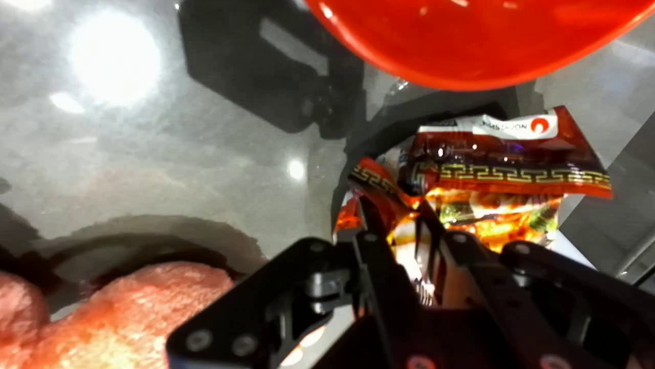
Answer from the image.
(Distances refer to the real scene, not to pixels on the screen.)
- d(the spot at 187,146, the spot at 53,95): 1.8 inches.
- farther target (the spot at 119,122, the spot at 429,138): The spot at 429,138.
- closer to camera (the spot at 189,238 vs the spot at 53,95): The spot at 53,95.
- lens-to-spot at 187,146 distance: 6.0 inches.
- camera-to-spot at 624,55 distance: 7.9 inches.
